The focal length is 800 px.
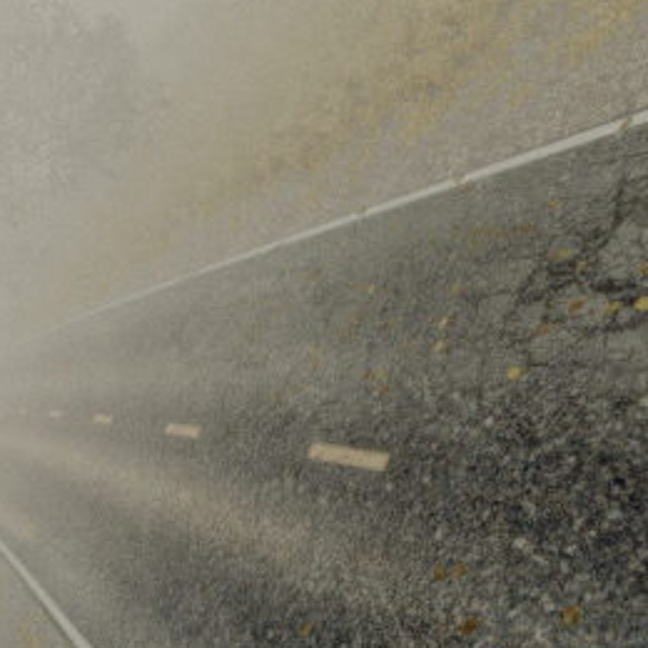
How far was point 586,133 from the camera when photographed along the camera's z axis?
817cm

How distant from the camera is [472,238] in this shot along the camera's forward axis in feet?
28.4

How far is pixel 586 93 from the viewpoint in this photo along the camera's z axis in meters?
8.86

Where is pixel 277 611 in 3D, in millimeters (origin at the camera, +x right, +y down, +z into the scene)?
(-475, 2902, 7734)

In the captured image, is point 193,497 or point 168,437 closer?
point 193,497

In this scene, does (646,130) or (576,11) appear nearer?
(646,130)

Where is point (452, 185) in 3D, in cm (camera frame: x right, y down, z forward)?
(149, -159, 982)

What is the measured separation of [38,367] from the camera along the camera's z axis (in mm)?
27527

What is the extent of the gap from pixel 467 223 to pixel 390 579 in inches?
162

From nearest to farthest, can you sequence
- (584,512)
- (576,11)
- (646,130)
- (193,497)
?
(584,512), (646,130), (576,11), (193,497)

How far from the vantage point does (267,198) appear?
52.5 ft

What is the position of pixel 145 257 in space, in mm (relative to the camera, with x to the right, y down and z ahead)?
(-5193, -1820, 22939)

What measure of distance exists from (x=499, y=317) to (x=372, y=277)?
284cm

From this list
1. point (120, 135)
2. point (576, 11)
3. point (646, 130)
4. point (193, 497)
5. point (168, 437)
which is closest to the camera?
point (646, 130)

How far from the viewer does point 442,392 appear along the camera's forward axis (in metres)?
7.50

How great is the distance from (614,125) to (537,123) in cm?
154

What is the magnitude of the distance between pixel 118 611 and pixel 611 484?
808 cm

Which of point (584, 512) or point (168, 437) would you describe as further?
point (168, 437)

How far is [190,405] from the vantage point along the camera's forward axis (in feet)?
42.1

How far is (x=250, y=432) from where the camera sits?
10408 mm

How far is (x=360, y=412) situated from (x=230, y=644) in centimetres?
283

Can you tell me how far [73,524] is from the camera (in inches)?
583

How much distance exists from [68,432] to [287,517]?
1182 cm
